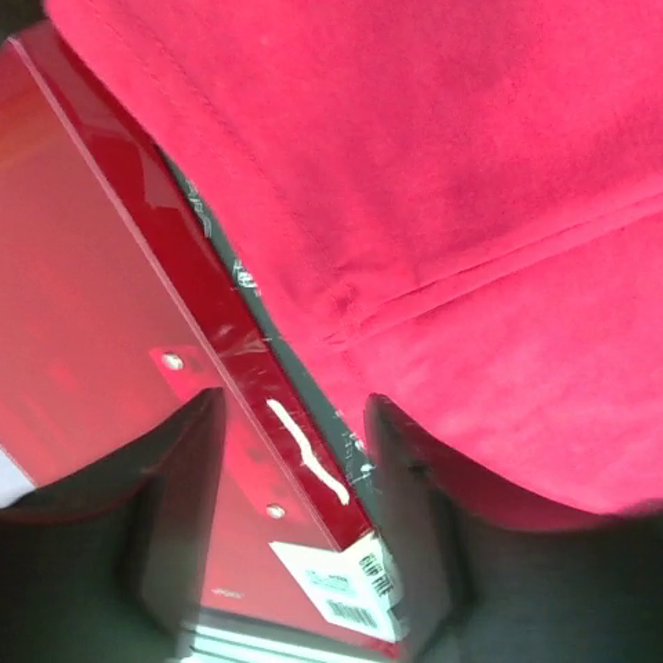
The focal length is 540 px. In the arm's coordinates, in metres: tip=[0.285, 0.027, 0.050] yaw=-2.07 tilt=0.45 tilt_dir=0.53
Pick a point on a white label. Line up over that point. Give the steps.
White label: pixel (352, 586)
Going straight down, the gripper lands at: (338, 335)
Offset right in the image ≈ 0.017 m
Offset up in the image ≈ -0.139 m
Image right, in the arm's axes = (cos(yaw), sin(yaw)) = (cos(-2.07), sin(-2.07)) = (-0.479, -0.878)
Image up, in the arm's axes = (-sin(yaw), cos(yaw)) = (0.878, -0.479)
Move = offset right × image right + offset up × image up = 0.017 × (-0.479, -0.878) + (-0.139) × (0.878, -0.479) = (-0.130, 0.052) m
Target = tip + move = (0.285, 0.027) + (-0.130, 0.052) = (0.155, 0.079) m
Length of the move = √((-0.130)² + 0.052²) = 0.140 m
Lined up already (within 0.02 m)? 0.140 ≥ 0.02, so no
